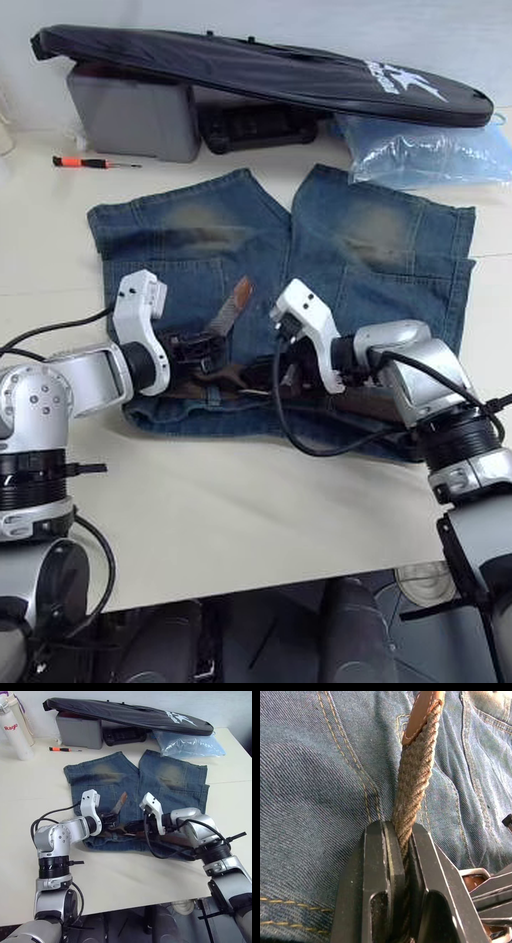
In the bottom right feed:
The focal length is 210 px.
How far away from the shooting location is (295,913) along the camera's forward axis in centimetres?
7.0

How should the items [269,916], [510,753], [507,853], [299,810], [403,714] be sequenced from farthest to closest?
[510,753] → [507,853] → [403,714] → [299,810] → [269,916]

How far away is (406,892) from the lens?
6.6 centimetres

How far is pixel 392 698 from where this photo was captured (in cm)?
15.5

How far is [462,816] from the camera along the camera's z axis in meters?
0.168

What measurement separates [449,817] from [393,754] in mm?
61

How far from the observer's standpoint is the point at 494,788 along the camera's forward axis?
9.63 inches

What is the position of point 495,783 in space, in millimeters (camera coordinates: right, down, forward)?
(133, -41, 250)

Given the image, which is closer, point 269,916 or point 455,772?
point 269,916

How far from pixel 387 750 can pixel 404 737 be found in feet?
0.133

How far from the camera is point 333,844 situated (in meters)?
0.093

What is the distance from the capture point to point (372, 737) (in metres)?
0.131

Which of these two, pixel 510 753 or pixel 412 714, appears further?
pixel 510 753

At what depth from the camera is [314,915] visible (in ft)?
0.240

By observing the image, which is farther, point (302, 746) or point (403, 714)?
point (403, 714)

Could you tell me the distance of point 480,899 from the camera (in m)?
0.101

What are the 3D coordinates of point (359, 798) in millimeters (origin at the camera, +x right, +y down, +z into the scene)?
(-14, -10, 107)

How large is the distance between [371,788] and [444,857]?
0.061 metres

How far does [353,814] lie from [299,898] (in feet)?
0.149

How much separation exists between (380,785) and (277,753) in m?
0.054

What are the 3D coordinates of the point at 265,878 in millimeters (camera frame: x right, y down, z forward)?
(-41, 21, 70)

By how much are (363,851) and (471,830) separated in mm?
127

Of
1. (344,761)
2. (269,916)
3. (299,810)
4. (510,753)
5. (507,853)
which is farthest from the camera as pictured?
(510,753)
